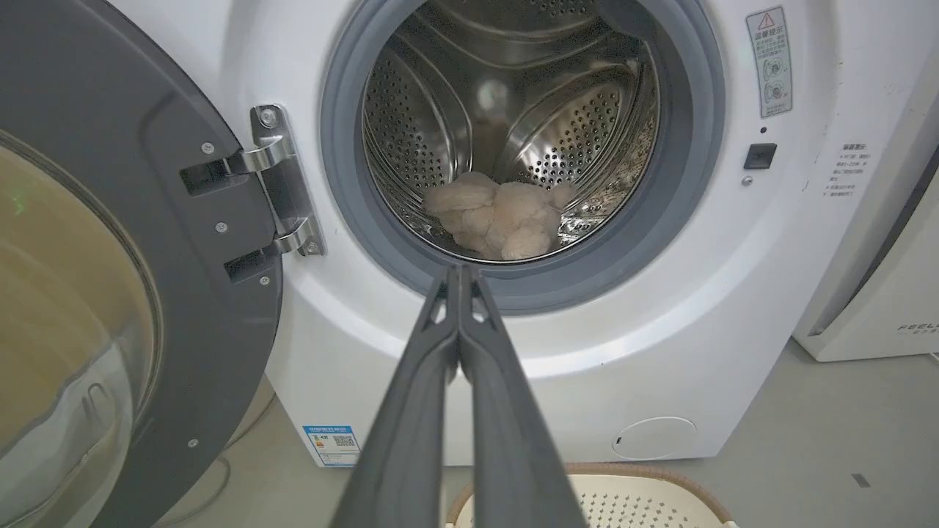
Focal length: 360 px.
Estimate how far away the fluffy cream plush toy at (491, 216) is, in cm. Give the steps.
Real span ≈ 20.6 cm
Opposite edges: (424, 208), (559, 225)
Span in pixels = √((559 - 424)² + (225 - 208)²) = 136 px
Depth = focal length × real span / span in pixels = 360 × 20.6 / 136 = 54.5 cm
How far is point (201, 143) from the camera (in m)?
0.24
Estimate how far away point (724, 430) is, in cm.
48.2
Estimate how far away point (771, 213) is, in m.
0.32
